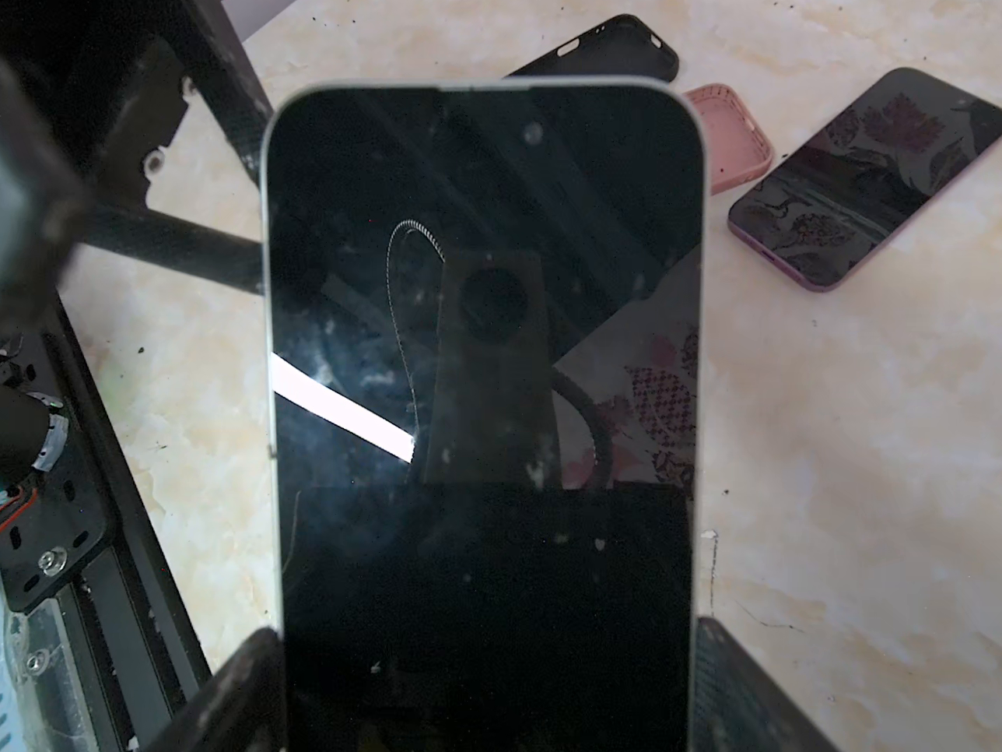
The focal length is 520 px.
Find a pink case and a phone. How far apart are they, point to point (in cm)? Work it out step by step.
Pink case: pixel (733, 134), depth ≈ 33.7 cm
Phone: pixel (873, 166), depth ≈ 29.7 cm
Offset in the image plane ≈ 6.9 cm
Depth offset = 33.7 - 29.7 = 4.0 cm
Straight-line distance = sqrt(offset in the image plane^2 + depth offset^2) = sqrt(6.9^2 + 4.0^2) = 8.0 cm
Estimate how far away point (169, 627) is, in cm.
29.0
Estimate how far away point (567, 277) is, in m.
0.085
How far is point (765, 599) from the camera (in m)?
0.233
